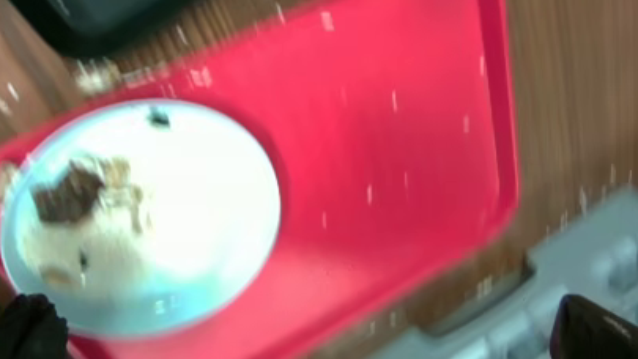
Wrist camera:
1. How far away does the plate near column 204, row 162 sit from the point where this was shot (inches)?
Approximately 14 inches.
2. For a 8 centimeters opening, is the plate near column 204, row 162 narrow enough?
No.
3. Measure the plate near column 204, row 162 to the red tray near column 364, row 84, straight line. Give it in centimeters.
Approximately 14 centimeters.
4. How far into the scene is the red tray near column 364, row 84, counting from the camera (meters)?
Approximately 0.39 meters.
